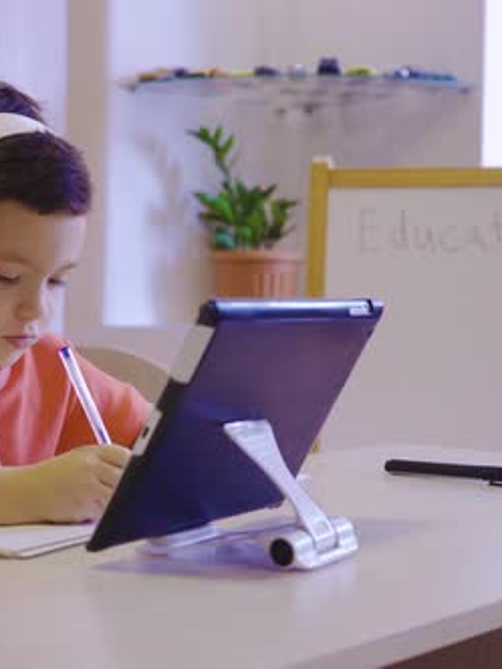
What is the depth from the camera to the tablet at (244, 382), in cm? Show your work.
Opposite edges: (87, 548), (381, 304)
Physical size parallel to the image plane ≈ 26.5 cm
Size in pixels = √((381 − 87)² + (548 − 304)²) = 382 px
Focal length ≈ 1310 px
Distance = focal length × physical size / size in pixels = 1310 × 26.5 / 382 = 90.9 cm
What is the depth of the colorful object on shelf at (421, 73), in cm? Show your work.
Opposite edges: (385, 73), (458, 78)
Physical size parallel to the image plane ≈ 16.6 cm
Size in pixels = √((458 − 385)² + (78 − 73)²) = 73 px
Distance = focal length × physical size / size in pixels = 1310 × 16.6 / 73 = 297.9 cm
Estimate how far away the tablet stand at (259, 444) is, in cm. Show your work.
Opposite edges: (146, 544), (358, 542)
Physical size parallel to the image plane ≈ 15.1 cm
Size in pixels = √((358 − 146)² + (544 − 542)²) = 212 px
Distance = focal length × physical size / size in pixels = 1310 × 15.1 / 212 = 93.3 cm
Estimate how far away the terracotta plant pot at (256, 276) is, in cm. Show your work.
Opposite edges: (211, 273), (300, 273)
Physical size parallel to the image plane ≈ 21.2 cm
Size in pixels = 300 − 211 = 89 px
Distance = focal length × physical size / size in pixels = 1310 × 21.2 / 89 = 312.0 cm
